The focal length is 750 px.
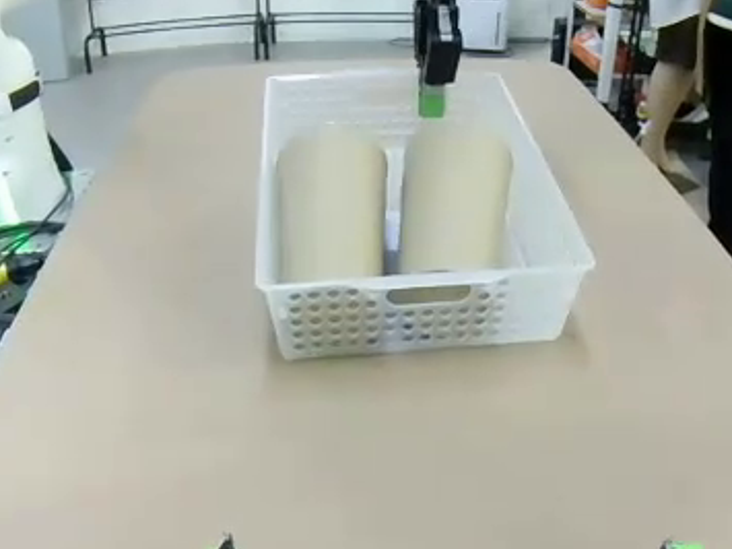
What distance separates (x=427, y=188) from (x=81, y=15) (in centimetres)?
370.5

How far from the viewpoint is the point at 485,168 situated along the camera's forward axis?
1.717 feet

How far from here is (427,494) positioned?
0.396 meters

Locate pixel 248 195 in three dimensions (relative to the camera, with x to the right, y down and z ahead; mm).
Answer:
(-111, -75, 698)

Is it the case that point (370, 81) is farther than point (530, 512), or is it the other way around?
point (370, 81)

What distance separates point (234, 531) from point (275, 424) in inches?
3.25

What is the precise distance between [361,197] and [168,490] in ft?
0.758

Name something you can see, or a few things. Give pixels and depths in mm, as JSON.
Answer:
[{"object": "basket", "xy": [423, 308], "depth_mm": 467}]

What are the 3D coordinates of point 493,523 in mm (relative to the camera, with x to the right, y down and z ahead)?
(66, 131, 378)

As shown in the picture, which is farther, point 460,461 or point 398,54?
point 398,54

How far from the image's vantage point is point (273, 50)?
3.814 m

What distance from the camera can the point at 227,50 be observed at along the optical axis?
3840mm

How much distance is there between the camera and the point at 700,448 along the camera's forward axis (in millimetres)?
414

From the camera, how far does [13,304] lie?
78.2cm

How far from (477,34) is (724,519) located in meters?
3.618

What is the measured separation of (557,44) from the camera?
341.3 cm

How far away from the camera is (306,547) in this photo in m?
0.368
